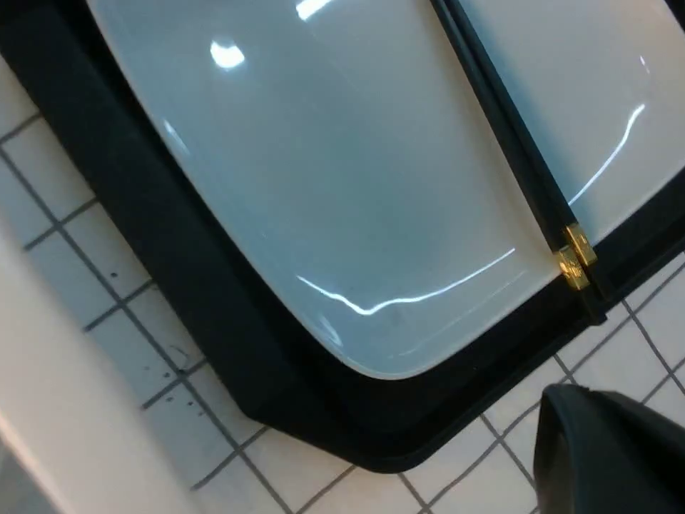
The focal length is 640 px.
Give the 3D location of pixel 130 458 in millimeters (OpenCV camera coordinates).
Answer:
(-43, 41, 132)

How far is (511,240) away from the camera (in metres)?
0.300

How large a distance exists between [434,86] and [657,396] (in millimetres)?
193

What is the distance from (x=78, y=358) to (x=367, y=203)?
17.4cm

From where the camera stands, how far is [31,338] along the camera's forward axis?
4.97 inches

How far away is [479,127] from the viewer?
300 millimetres

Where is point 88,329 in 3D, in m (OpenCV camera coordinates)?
(-0.102, 0.029, 0.261)

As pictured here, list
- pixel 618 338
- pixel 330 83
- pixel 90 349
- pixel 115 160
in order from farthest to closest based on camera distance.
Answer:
pixel 618 338 > pixel 330 83 > pixel 115 160 > pixel 90 349

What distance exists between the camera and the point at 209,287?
0.248 metres

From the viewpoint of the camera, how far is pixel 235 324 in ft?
0.820

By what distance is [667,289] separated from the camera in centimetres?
33.2

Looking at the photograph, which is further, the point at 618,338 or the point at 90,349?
the point at 618,338

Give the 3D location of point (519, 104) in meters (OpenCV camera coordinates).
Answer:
(0.083, -0.072, 0.305)

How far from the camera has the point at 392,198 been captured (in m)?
0.288

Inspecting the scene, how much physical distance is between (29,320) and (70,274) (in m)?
0.141

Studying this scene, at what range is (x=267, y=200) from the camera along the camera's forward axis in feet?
0.898

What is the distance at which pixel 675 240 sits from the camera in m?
0.324

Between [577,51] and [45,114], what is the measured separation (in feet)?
0.788

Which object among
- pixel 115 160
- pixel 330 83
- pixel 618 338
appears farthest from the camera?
pixel 618 338

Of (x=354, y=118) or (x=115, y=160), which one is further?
(x=354, y=118)

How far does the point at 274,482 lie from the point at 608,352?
17.5 centimetres

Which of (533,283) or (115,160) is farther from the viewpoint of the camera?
(533,283)
